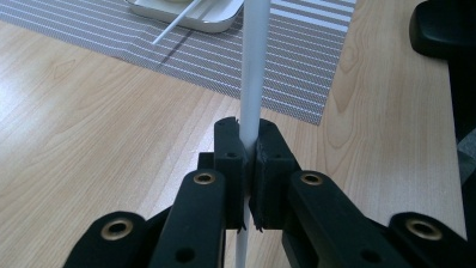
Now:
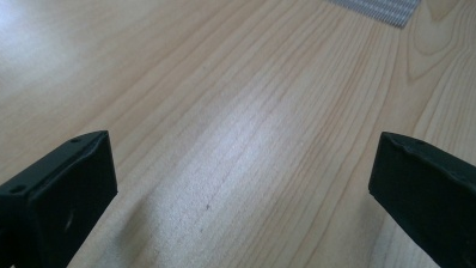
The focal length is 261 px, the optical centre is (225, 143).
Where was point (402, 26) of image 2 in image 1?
[318, 124]
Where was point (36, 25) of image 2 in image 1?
[26, 184]
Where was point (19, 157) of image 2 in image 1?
out of view
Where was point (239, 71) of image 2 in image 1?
hidden
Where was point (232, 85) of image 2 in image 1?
hidden
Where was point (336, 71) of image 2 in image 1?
hidden
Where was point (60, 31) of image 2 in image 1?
[49, 186]
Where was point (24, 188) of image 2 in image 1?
on the gripper
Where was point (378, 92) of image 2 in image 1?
hidden
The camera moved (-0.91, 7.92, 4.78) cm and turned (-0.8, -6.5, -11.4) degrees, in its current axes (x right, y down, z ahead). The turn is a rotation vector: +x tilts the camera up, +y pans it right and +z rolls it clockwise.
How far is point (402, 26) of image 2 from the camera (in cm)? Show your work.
Match in image 1: (318, 124)
Lens distortion: small
Without the rotation = (318, 124) rotated by (0.8, 6.5, 11.4) degrees = (355, 142)
Parallax in y = 142 - 26 = 116 px
Pixels from centre = 142 - 143 = -1 px
Depth = (focal length · move down - pixels from centre · move ahead) / parallax = (261 · 7.92 - (-1) · 4.78) / 116 = (2067.12 - (-4.78)) / 116 = 2071.9 / 116 = 17.9 cm
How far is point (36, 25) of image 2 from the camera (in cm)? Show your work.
Match in image 1: (26, 184)
Lens distortion: small
Without the rotation = (26, 184) rotated by (0.8, 6.5, 11.4) degrees = (66, 143)
Parallax in y = 143 - 25 = 118 px
Pixels from centre = 143 - 143 = 0 px
Depth = (focal length · move down - pixels from centre · move ahead) / parallax = (261 · 7.92 - 0 · 4.78) / 118 = (2067.12 - 0) / 118 = 2067.12 / 118 = 17.5 cm
